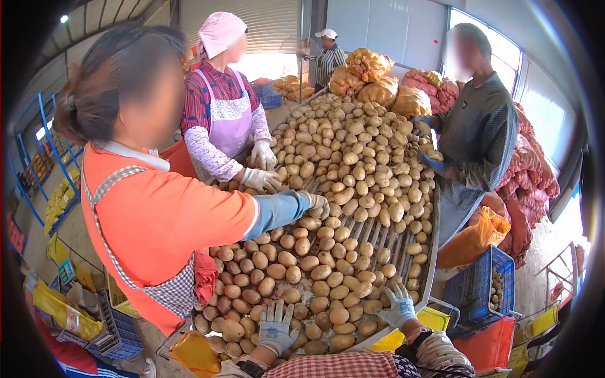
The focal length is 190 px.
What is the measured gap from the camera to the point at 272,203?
18.69 inches

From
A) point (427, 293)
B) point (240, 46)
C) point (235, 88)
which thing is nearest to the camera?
point (427, 293)

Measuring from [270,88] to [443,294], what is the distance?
12.742 feet

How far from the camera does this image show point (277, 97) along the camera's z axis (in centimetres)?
337.9

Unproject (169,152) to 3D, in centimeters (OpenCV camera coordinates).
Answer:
(-100.3, -32.1, 121.7)

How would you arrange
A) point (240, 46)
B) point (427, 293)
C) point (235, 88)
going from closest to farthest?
point (427, 293)
point (240, 46)
point (235, 88)

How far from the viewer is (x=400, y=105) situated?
1128mm

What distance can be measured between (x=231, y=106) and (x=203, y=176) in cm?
39.2

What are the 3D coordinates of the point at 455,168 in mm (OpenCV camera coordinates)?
(671, -111, 624)

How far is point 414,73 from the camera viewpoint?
7.408 feet

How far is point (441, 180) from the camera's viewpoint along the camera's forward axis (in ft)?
2.557

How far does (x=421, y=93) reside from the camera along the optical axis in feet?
3.978

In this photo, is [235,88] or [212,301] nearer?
[212,301]

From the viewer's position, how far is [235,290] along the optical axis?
0.517 meters

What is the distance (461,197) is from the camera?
0.675 meters

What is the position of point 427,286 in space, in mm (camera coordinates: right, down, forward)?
(424, 305, 484)

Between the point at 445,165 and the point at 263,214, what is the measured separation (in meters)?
0.778

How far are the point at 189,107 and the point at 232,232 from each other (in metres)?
0.519

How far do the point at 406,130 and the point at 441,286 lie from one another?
1381 millimetres

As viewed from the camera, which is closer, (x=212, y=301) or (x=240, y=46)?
(x=212, y=301)

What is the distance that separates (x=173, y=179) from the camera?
269 mm

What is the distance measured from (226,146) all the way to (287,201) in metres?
0.477

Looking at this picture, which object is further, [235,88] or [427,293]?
[235,88]
